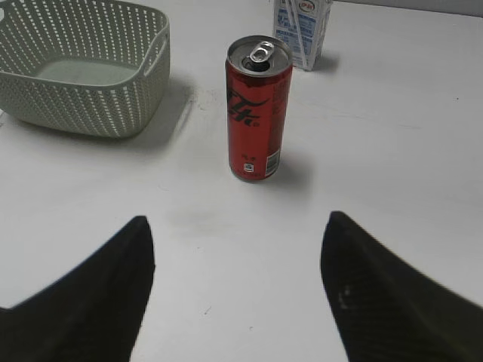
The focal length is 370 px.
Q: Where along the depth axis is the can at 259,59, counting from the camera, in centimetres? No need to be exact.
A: 29cm
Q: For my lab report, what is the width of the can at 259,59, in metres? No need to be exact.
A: 0.05m
